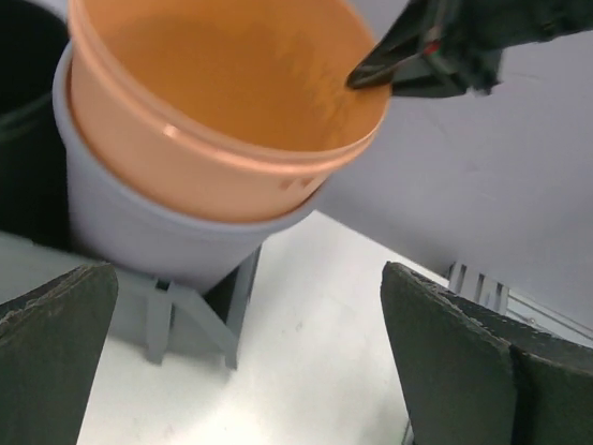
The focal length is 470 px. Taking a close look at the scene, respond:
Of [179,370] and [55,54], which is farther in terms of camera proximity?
[179,370]

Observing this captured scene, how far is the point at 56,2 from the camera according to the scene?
688mm

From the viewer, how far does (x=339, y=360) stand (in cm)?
60.3

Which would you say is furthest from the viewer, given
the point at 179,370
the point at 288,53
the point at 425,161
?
the point at 425,161

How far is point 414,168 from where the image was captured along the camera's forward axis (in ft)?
2.285

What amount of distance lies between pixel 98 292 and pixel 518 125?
587 mm

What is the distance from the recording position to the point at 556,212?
654 mm

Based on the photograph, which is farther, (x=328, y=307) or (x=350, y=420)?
(x=328, y=307)

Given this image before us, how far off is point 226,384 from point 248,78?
345 millimetres

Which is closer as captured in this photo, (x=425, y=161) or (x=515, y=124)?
(x=515, y=124)

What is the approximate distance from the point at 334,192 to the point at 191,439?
443 millimetres

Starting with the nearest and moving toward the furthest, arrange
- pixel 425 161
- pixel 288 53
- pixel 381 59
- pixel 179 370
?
1. pixel 381 59
2. pixel 288 53
3. pixel 179 370
4. pixel 425 161

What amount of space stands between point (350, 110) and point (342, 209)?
1.411 feet

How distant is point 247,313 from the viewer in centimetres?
60.9

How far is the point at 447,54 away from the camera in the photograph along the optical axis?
1.019 feet

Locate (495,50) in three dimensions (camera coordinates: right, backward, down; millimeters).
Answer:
(135, -329, -117)

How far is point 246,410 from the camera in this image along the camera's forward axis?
0.531 meters

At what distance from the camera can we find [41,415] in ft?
0.311

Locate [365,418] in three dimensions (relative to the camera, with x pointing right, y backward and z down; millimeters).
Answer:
(80, -565, 233)

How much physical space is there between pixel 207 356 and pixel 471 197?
428 millimetres

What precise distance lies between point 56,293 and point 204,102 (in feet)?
1.190

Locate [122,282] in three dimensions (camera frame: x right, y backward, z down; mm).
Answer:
(-157, -407, 54)

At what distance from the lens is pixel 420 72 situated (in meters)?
0.337
